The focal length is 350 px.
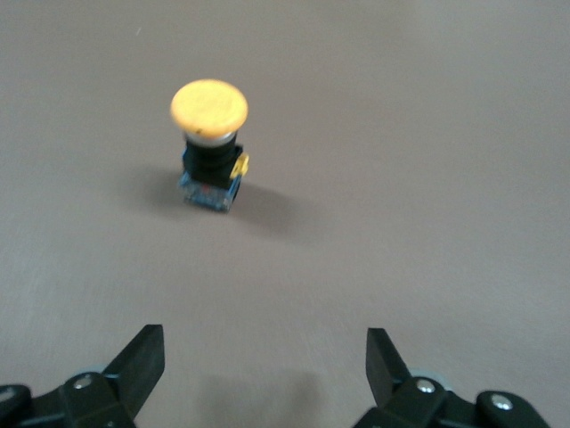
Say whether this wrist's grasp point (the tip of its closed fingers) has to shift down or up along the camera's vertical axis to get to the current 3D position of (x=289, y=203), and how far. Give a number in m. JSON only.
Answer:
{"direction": "up", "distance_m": 0.072}

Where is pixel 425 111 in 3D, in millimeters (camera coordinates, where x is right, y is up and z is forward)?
(125, 96, 312)

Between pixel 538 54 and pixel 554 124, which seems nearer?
pixel 554 124

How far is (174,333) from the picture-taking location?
7.34 inches

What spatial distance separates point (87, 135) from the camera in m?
0.25

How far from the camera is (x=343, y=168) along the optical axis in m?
0.26

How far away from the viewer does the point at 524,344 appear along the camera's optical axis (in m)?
0.21

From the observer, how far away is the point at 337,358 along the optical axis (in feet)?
0.63

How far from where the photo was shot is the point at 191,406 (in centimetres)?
17.0

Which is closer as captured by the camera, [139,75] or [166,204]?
[166,204]

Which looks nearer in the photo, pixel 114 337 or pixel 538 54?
pixel 114 337

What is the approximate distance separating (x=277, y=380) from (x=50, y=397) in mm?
107

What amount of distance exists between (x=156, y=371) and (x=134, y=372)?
22mm

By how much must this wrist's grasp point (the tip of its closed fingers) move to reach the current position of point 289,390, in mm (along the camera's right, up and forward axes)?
(11, -28, 16)

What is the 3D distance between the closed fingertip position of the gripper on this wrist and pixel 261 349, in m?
0.03

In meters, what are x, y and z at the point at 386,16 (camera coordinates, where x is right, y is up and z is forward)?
(0.112, 0.229, 0.389)

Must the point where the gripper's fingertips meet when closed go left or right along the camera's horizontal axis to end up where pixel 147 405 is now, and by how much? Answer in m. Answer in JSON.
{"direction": "left", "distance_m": 0.059}

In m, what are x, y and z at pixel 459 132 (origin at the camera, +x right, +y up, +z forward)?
(0.152, 0.076, 0.304)

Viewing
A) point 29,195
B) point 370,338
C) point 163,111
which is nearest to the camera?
point 370,338

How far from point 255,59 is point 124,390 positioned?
0.946 ft

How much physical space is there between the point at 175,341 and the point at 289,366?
2.48 inches

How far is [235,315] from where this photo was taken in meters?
0.20

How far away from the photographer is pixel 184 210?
8.91 inches

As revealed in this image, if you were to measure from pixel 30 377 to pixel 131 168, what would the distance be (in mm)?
133

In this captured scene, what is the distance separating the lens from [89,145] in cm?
24.3

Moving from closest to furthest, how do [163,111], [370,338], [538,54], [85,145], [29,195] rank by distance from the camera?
[370,338] < [29,195] < [85,145] < [163,111] < [538,54]

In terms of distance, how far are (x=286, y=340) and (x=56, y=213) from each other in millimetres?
161
